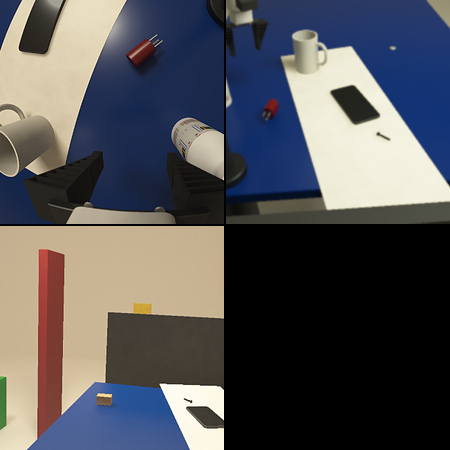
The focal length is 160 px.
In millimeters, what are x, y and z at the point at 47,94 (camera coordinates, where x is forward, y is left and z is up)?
(278, 124, 32)

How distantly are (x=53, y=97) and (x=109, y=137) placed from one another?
0.420 ft

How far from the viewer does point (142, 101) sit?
0.839ft

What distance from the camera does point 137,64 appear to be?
0.714 ft

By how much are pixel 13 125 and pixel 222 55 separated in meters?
0.372

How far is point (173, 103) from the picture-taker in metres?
0.248

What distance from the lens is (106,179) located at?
28.8 centimetres

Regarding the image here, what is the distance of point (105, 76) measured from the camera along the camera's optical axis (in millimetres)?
258

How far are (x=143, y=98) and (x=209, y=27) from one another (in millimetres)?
186

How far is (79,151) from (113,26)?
0.233 metres

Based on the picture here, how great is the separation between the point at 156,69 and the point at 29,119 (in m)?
0.233

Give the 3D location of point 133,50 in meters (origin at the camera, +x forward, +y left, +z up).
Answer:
(0.213, -0.029, 0.089)

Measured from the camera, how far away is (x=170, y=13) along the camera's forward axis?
8.83 inches

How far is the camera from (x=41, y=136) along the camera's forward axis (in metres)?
0.242

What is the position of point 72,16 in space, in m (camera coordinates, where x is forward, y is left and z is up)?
(0.250, 0.083, 0.176)

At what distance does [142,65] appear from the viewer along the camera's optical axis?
0.246m

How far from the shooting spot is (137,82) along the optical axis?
0.252 metres
